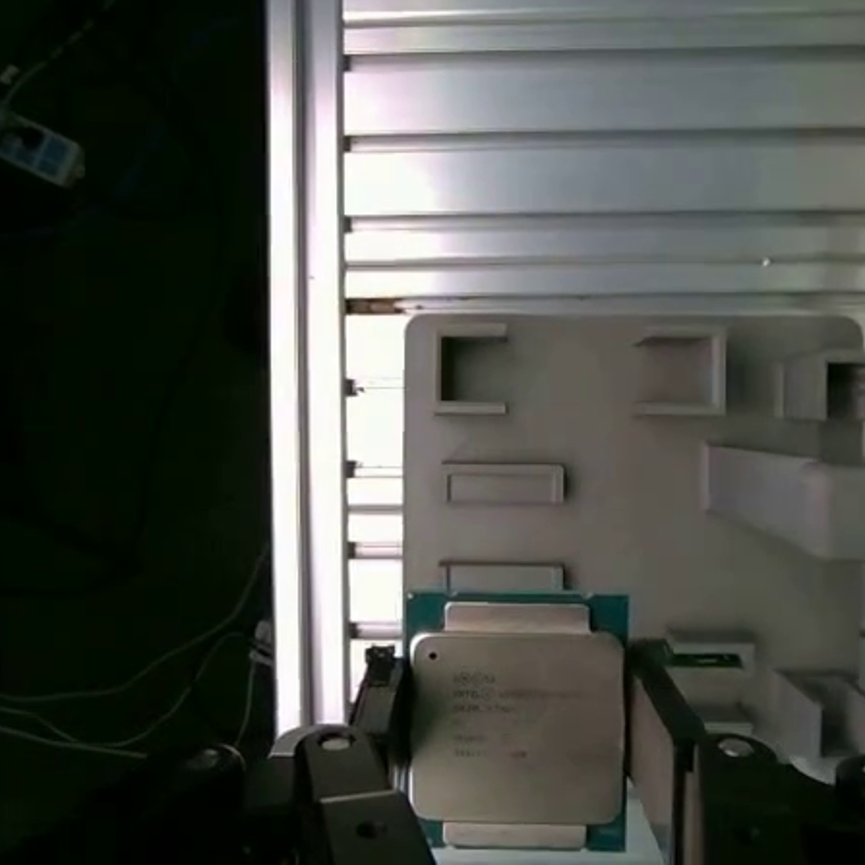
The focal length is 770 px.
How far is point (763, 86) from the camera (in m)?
0.37
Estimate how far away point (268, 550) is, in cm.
121.3
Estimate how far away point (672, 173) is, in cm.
36.9
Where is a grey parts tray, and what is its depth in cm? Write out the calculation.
Pixel: (670, 459)
Opposite edges: (656, 318), (656, 635)
Span in pixels = 635 − 318 = 317 px
Physical span ≈ 15.1 cm
Distance = focal length × physical span / span in pixels = 770 × 15.1 / 317 = 36.7 cm
